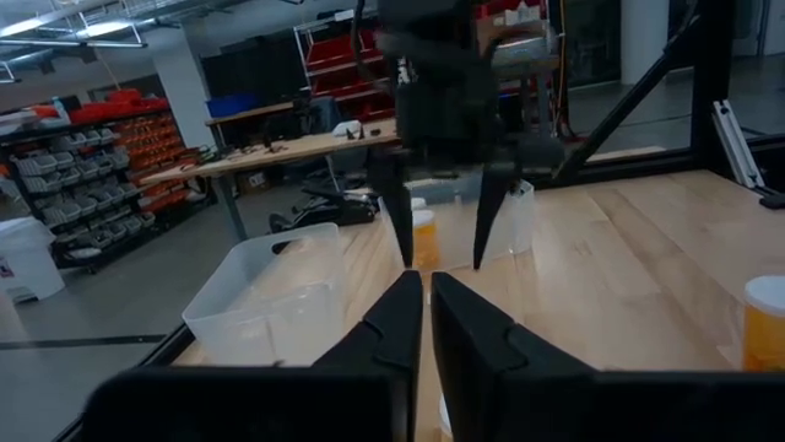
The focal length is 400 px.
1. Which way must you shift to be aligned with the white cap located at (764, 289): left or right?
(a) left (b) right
b
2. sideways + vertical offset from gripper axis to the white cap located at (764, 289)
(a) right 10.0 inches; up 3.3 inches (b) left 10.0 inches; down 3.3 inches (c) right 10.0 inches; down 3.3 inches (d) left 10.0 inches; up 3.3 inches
c
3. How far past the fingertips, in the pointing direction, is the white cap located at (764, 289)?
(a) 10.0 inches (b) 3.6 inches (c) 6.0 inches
c
